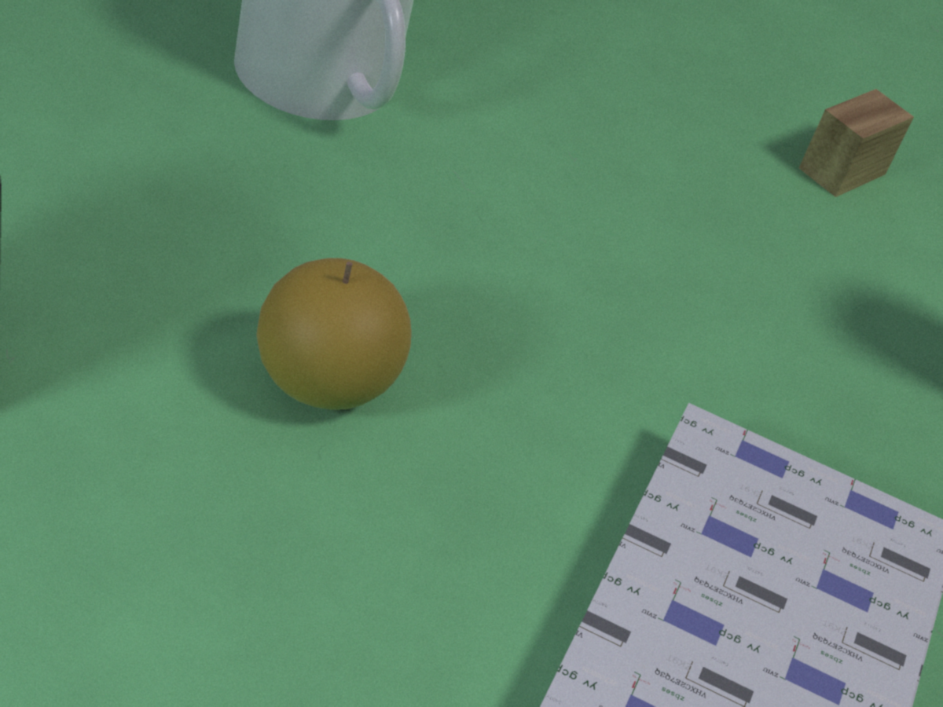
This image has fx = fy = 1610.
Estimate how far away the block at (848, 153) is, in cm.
92.0
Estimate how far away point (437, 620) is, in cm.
63.2
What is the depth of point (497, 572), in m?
0.655
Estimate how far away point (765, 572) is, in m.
0.653
